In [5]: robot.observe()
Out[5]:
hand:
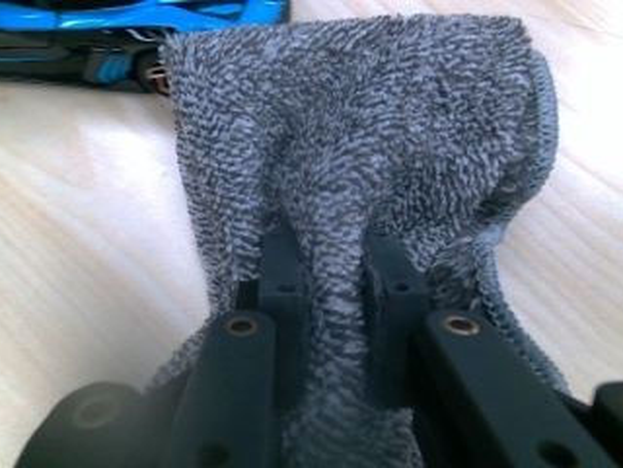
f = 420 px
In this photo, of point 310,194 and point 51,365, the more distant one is point 51,365.
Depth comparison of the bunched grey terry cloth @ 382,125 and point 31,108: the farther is point 31,108.
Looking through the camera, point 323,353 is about 8 cm away.
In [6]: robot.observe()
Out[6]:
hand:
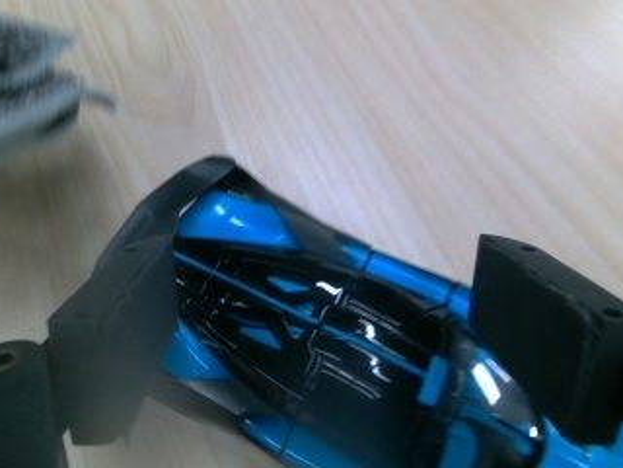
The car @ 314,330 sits 10 cm from the camera.
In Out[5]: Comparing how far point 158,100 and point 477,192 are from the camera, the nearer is point 477,192.
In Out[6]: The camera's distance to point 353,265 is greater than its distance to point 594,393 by 5 cm.
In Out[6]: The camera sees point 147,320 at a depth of 7 cm.
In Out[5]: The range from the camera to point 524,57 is 9 cm.
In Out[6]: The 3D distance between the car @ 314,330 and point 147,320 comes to 4 cm.
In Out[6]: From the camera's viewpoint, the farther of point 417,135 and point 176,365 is point 417,135.
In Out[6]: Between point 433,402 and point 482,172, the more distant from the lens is point 482,172.
